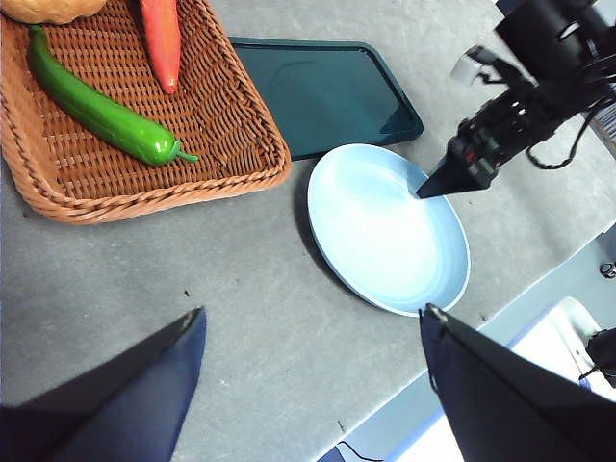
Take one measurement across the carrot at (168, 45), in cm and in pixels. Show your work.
True size ≈ 2.9 cm
Opposite edges: (147, 48), (180, 44)
Size in pixels = √((180 - 147)² + (48 - 44)²) = 33 px
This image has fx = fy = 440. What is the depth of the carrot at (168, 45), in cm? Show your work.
Distance = focal length · true size / size in pixels = 440 · 2.9 / 33 = 38.7 cm
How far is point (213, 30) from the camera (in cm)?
39.8
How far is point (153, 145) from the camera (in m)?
0.332
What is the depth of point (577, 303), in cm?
57.3
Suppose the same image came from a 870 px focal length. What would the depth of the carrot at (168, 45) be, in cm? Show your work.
Distance = focal length · true size / size in pixels = 870 · 2.9 / 33 = 76.5 cm
